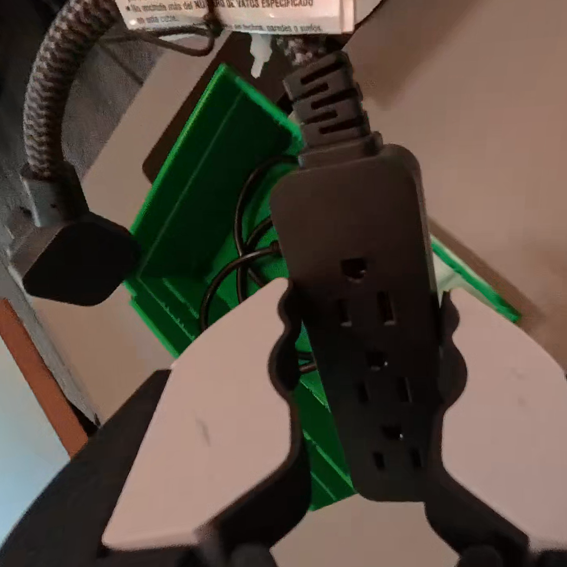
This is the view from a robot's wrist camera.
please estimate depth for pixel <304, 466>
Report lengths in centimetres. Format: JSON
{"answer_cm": 7.5}

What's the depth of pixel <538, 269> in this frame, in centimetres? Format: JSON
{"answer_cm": 31.9}

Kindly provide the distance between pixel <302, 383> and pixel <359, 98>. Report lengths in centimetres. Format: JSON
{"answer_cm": 35.7}

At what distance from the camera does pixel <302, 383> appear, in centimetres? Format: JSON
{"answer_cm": 43.6}

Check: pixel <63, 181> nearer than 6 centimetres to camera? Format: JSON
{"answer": false}

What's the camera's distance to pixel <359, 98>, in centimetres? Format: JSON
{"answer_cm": 11.1}

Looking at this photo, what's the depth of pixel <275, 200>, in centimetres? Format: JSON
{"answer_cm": 12.1}

